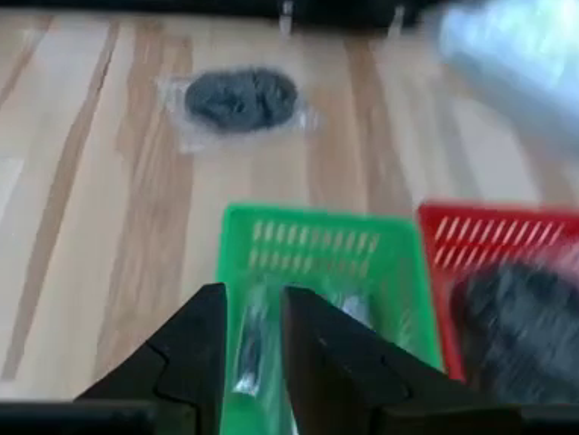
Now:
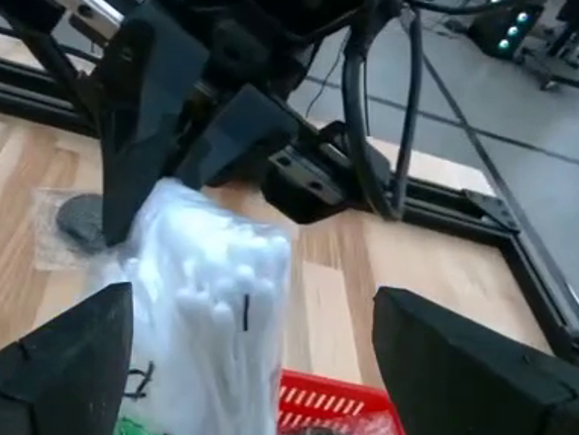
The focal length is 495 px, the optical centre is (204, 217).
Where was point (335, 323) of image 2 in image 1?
[503, 158]
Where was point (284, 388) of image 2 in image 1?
[462, 227]
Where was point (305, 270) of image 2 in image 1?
[457, 109]
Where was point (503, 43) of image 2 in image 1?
out of view
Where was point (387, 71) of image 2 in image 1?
out of view
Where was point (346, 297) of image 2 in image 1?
[510, 130]
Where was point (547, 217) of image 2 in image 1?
out of view
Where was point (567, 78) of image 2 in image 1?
out of view
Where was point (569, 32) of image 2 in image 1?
out of view
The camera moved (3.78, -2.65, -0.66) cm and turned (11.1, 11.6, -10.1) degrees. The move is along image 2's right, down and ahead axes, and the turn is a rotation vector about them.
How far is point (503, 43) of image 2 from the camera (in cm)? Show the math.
Match in image 1: out of view, so can't triangulate
Estimated depth: about 442.6 cm
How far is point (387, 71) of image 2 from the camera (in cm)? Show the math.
Match in image 1: out of view, so can't triangulate
Estimated depth: about 346.3 cm
